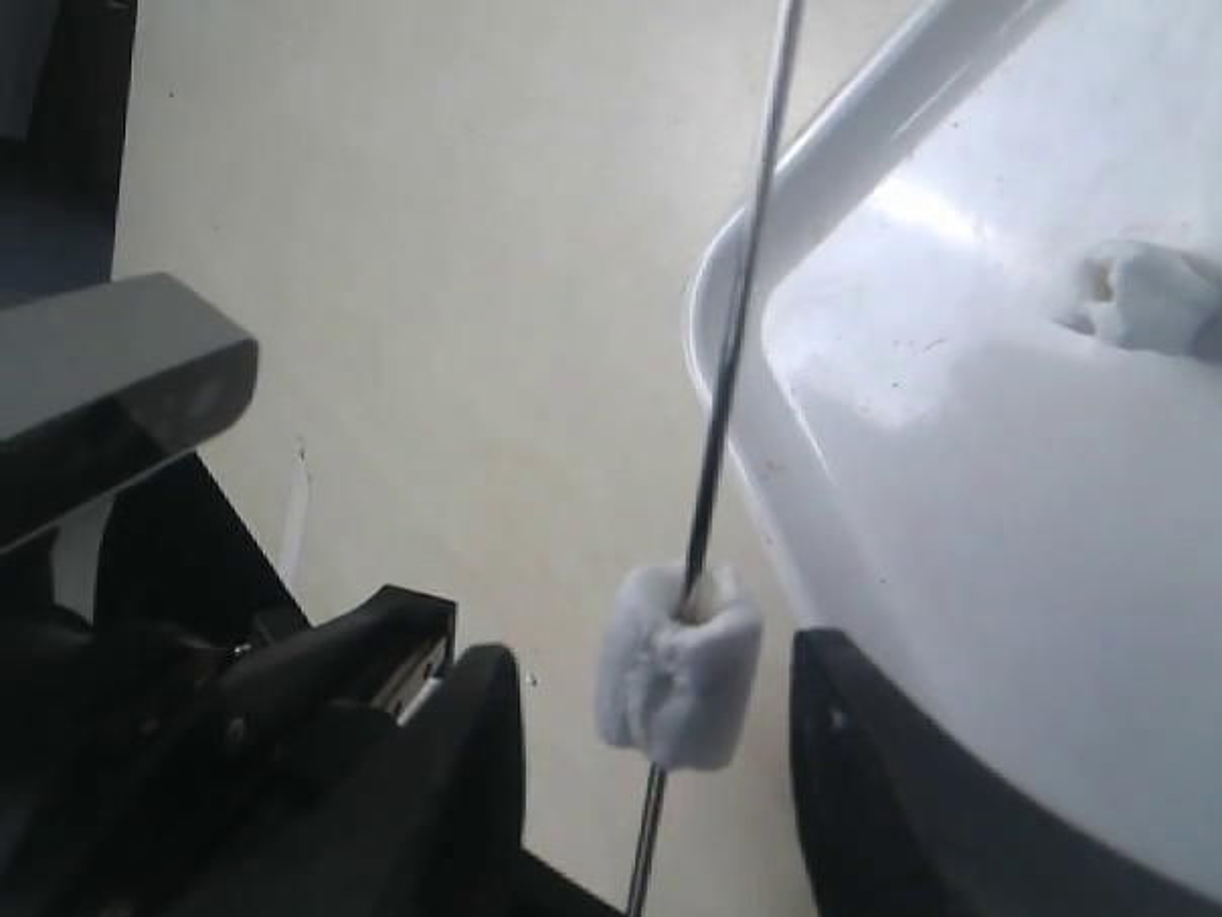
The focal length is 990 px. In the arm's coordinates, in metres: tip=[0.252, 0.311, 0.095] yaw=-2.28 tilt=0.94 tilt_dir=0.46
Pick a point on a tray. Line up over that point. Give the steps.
Tray: pixel (1032, 511)
Where the gripper would land: (1086, 620)
Error right in the picture ≈ -0.011 m
Error up in the picture ≈ 0.019 m
Picture right, in the arm's axes = (cos(yaw), sin(yaw)) = (cos(-2.28), sin(-2.28)) = (-0.651, -0.759)
Picture up, in the arm's axes = (-sin(yaw), cos(yaw)) = (0.759, -0.651)
Move = error right × picture right + error up × picture up = -0.011 × (-0.651, -0.759) + 0.019 × (0.759, -0.651) = (0.022, -0.004) m
Target = tip + move = (0.252, 0.311) + (0.022, -0.004) = (0.274, 0.307) m
Distance to move = √(0.022² + (-0.004)²) = 0.022 m
Already lined up (within 0.02 m)? 0.022 ≥ 0.02, so no
